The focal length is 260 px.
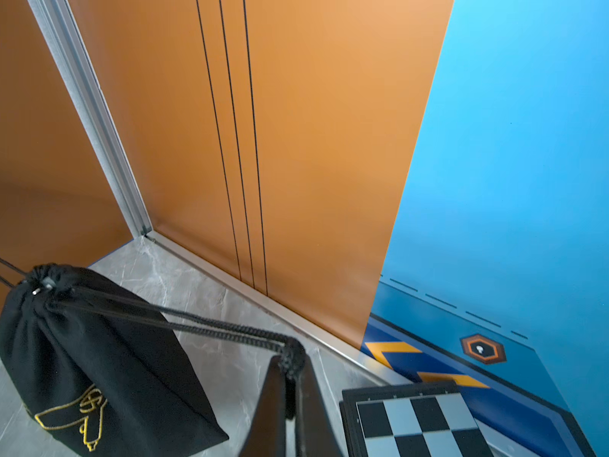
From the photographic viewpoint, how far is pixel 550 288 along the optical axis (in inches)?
10.21

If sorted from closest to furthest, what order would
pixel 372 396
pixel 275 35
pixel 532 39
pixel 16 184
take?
pixel 532 39 → pixel 275 35 → pixel 372 396 → pixel 16 184

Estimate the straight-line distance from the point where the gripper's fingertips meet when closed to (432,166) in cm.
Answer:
23.2

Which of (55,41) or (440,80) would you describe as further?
(55,41)

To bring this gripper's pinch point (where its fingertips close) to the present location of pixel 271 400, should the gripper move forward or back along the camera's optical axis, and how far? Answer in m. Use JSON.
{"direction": "back", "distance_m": 0.020}

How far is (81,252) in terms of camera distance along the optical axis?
0.572m

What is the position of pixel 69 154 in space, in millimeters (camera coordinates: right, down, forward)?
(-488, -144, 501)

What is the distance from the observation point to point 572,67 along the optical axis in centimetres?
18.3

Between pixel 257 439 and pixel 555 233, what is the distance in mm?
290

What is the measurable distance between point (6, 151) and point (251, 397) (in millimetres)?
576

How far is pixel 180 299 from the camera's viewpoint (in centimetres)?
49.4

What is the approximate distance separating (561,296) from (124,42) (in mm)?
644

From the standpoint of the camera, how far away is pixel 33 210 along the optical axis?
0.476 metres

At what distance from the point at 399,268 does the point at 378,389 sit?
0.157 metres

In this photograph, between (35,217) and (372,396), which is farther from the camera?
(35,217)

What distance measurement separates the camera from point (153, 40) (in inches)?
14.04

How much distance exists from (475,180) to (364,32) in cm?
16.1

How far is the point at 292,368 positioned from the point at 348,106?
0.247 m

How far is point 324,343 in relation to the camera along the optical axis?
0.449 metres

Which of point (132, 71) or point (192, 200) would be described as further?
point (192, 200)

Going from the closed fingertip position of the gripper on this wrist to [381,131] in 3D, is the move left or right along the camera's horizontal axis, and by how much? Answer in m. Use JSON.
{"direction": "right", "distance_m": 0.082}

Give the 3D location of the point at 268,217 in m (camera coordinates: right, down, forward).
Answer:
(-0.059, -0.018, 0.415)

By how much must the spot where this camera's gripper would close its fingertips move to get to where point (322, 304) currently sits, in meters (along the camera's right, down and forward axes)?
(0.035, 0.074, 0.357)

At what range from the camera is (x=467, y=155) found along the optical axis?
0.781 ft

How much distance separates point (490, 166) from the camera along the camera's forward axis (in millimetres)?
234

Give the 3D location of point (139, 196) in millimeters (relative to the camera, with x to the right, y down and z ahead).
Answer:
(-421, -77, 627)

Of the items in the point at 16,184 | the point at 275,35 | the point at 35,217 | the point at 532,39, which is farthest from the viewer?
the point at 35,217
